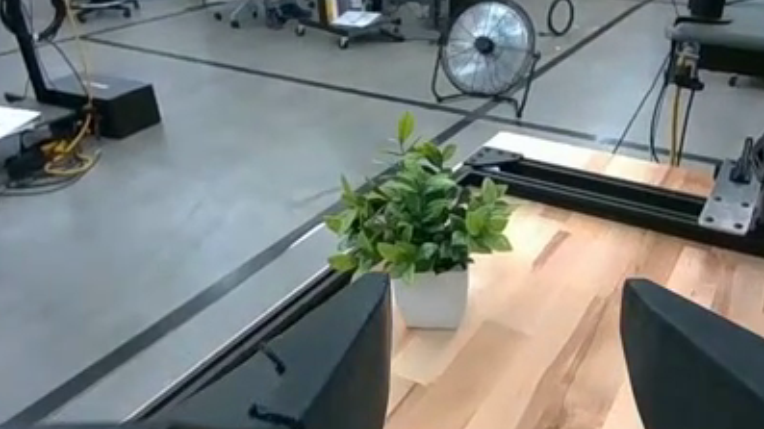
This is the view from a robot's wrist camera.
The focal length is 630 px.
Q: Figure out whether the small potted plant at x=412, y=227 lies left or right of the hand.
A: left
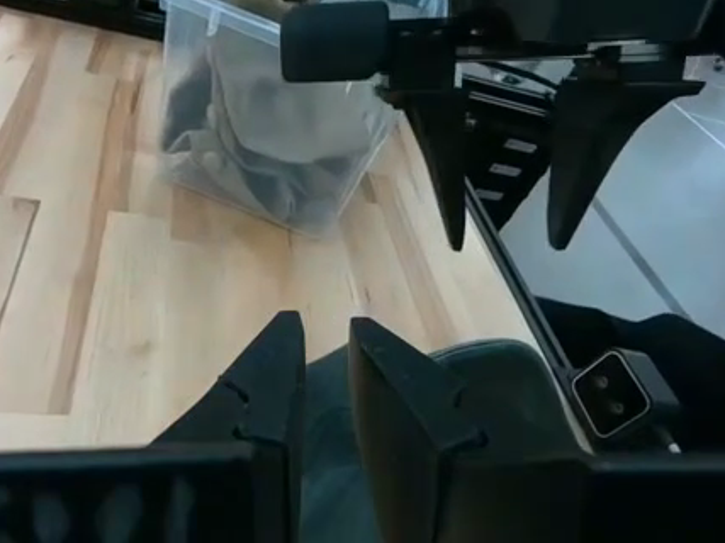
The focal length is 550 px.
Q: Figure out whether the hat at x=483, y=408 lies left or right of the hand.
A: right
